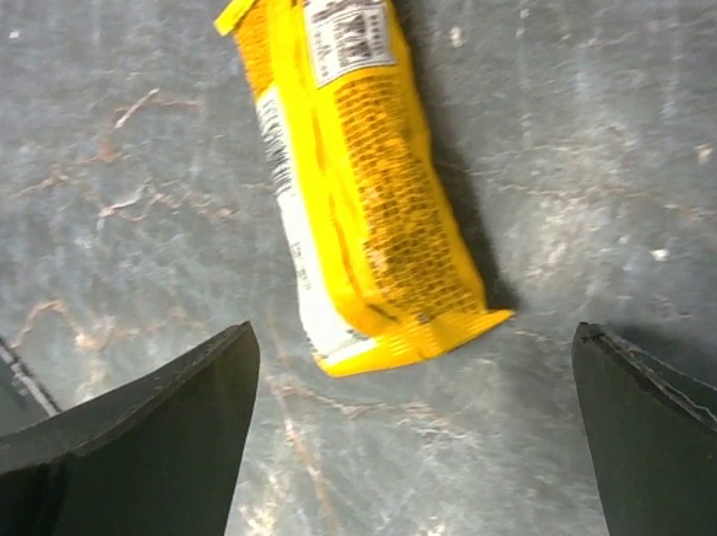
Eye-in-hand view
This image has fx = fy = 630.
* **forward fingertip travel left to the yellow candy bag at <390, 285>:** 0.017 metres
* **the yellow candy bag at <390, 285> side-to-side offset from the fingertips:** left 0.006 metres
